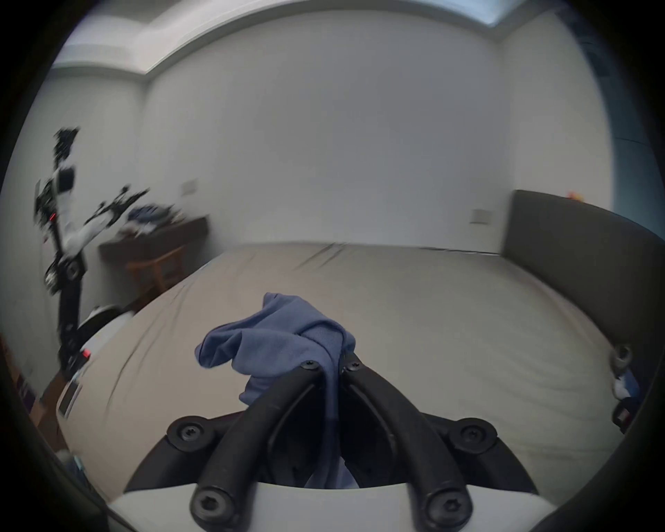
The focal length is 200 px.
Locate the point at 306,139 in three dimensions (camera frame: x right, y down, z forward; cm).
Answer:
(-16.0, -77.9, 103.7)

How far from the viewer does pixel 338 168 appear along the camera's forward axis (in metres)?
1.098

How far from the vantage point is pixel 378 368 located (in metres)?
0.423

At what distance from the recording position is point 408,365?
42.3 cm

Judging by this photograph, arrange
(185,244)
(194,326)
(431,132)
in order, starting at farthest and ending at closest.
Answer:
(185,244) > (431,132) > (194,326)

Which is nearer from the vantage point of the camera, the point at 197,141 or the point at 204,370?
the point at 204,370

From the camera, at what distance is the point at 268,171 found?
1129mm

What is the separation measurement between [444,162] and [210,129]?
5.335 ft

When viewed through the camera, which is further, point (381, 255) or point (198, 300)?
point (381, 255)

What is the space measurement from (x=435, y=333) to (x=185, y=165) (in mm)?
1865

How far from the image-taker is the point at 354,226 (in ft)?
4.030

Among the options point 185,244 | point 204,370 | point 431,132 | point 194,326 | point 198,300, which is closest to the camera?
point 204,370

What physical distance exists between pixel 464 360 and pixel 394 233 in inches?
36.94

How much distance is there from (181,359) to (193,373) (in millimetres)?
73

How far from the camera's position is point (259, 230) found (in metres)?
1.288

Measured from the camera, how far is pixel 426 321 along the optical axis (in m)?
0.573

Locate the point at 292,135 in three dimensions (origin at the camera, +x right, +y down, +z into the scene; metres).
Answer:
(-0.248, -0.813, 1.031)

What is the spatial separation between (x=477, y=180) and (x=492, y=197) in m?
0.172

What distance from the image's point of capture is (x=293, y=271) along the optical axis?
93.9cm

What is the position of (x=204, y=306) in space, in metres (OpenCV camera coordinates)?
(-0.497, 0.151, 0.649)

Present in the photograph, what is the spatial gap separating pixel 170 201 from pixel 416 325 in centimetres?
192.5

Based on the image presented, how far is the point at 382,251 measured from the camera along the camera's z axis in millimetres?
1192

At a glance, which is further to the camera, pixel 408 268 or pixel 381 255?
pixel 381 255
